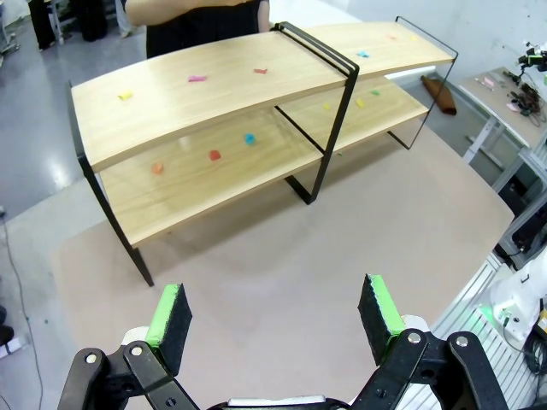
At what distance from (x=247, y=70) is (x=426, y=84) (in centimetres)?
327.4

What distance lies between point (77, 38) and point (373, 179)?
4.05m

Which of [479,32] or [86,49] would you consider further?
[86,49]

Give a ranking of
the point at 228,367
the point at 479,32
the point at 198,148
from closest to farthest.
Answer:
the point at 228,367 → the point at 198,148 → the point at 479,32

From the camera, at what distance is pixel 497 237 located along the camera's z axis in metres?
0.75

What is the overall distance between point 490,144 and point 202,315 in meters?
3.20

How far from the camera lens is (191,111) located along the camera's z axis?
14.24 inches

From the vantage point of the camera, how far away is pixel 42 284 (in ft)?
4.45

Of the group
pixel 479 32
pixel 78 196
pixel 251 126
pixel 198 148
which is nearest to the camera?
pixel 198 148

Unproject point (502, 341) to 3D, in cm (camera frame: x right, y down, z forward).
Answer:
(68.7, 39.8, 70.1)

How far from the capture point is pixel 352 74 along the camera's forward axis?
17.57 inches

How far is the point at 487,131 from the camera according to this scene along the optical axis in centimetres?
157.7

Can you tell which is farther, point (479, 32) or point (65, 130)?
point (479, 32)

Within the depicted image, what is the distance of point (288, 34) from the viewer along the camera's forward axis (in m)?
0.50

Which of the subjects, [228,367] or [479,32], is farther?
[479,32]

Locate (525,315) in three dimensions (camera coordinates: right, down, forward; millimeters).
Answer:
(740, 313, 666)

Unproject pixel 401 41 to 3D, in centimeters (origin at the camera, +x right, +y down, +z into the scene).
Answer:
(29.0, -38.9, 60.2)

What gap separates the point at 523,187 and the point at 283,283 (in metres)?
2.36

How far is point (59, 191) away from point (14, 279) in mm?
648

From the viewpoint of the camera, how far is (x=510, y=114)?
55.09 inches

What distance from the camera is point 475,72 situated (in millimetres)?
2725

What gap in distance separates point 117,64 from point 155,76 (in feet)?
9.36

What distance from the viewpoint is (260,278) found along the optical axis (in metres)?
0.61
